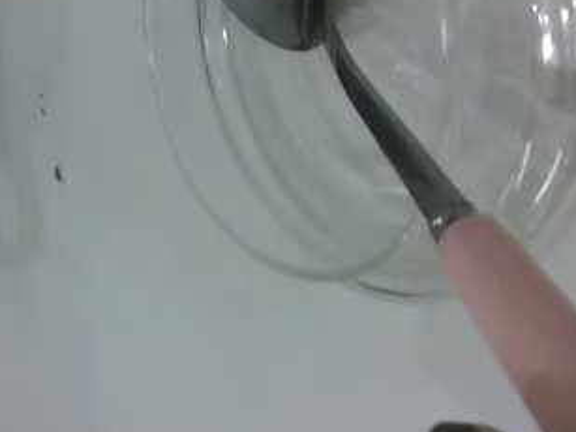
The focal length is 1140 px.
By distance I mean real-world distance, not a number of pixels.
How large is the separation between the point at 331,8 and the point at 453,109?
0.030m

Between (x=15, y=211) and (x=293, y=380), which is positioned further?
(x=15, y=211)

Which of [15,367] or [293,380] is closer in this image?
[293,380]

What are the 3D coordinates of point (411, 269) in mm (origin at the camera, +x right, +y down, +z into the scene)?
(22, 9, 204)

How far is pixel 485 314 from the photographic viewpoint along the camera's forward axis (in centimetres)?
14.2

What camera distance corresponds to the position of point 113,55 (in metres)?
0.262

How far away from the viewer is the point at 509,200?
0.183m

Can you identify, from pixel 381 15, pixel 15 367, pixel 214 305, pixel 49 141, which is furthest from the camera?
pixel 15 367

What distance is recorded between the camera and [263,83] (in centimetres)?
22.2

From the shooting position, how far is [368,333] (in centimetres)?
21.8

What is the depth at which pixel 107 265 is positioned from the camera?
291 mm

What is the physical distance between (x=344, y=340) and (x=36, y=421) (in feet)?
0.536

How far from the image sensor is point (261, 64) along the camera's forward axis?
0.725ft

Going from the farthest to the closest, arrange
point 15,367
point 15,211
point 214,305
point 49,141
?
point 15,367
point 15,211
point 49,141
point 214,305

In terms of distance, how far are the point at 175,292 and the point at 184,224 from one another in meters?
0.020

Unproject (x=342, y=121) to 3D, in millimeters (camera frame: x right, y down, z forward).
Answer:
(10, -17, 207)

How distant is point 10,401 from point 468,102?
0.759 ft

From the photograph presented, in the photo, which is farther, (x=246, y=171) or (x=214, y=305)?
(x=214, y=305)

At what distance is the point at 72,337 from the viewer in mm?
318

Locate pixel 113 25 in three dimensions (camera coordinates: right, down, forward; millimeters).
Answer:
(-40, -44, 259)

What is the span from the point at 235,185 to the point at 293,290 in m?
0.025

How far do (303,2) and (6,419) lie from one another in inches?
8.87

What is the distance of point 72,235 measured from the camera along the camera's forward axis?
0.991ft
